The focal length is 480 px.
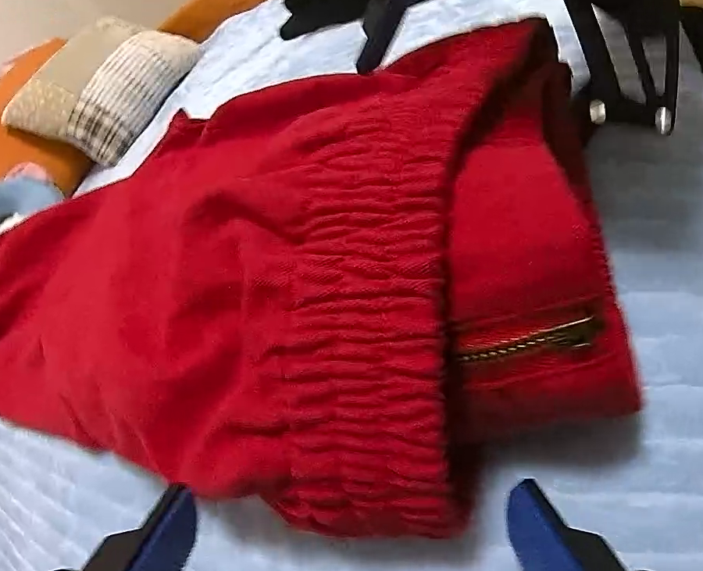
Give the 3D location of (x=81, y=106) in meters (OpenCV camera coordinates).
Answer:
(-0.590, -0.422, 0.901)

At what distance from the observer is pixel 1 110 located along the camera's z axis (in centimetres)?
91.8

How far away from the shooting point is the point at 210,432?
155mm

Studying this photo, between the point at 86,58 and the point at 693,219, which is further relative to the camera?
the point at 86,58

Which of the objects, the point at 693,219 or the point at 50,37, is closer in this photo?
the point at 693,219

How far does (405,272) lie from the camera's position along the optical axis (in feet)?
0.425

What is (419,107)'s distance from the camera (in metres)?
0.156

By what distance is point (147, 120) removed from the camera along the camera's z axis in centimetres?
97.6

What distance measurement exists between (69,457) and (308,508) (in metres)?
0.264

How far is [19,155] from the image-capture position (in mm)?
933

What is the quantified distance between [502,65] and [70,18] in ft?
6.124

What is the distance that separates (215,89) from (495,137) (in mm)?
609

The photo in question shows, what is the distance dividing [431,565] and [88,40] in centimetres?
126.4

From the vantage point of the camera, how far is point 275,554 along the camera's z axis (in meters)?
0.169

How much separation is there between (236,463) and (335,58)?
0.387 m

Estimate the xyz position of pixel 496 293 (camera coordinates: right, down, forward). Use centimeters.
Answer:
(3.8, 0.1, 12.2)

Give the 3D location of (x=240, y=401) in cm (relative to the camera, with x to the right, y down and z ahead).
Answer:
(-3.6, 3.7, 15.0)

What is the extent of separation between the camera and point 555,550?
7.9cm

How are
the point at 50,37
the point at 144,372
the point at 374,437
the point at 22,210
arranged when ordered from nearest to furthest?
the point at 374,437, the point at 144,372, the point at 22,210, the point at 50,37

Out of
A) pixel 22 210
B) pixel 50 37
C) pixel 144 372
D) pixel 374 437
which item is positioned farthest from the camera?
pixel 50 37

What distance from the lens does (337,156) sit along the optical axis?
15.3 cm

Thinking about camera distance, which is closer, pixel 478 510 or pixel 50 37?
pixel 478 510

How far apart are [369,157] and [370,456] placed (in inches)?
3.54
